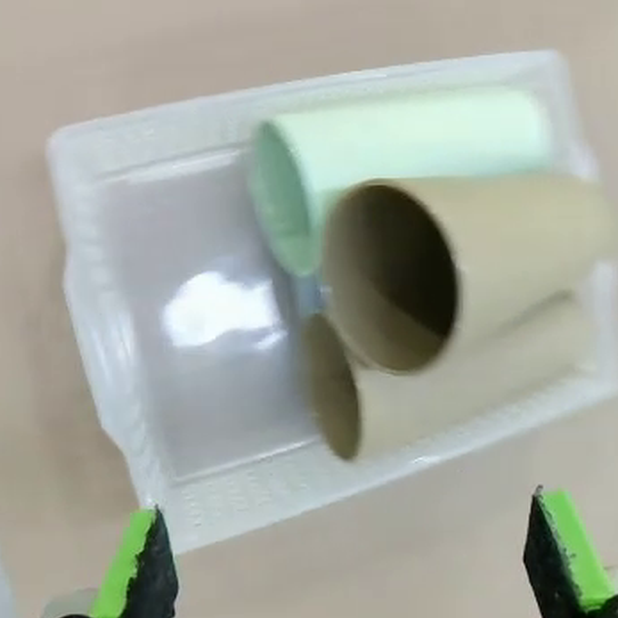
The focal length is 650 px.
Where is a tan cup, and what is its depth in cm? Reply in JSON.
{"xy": [517, 250], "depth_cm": 28.0}
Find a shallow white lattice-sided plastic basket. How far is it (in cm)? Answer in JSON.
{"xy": [177, 294], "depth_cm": 37.4}
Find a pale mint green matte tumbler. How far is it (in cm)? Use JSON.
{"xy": [462, 130], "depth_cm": 34.0}
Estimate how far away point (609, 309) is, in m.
0.456
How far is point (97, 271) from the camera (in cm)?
36.0
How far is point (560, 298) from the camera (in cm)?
37.1
